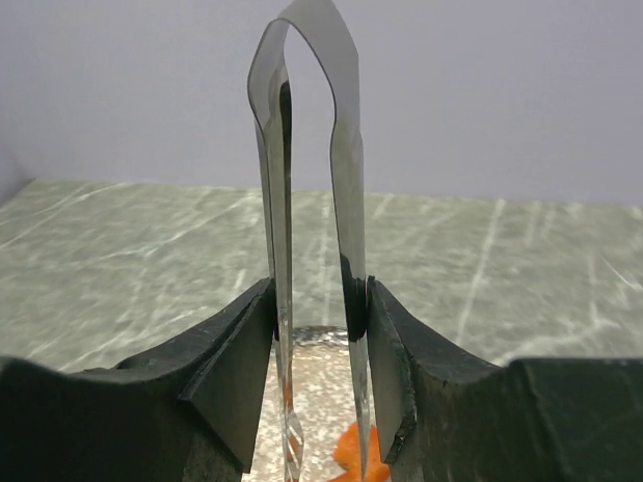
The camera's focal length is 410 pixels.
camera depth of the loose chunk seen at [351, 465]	302 mm
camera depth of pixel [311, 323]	431 mm
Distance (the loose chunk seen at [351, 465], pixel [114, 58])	567 mm
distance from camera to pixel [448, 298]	435 mm
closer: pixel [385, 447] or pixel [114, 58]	Pixel [385, 447]
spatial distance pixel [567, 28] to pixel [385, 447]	470 mm
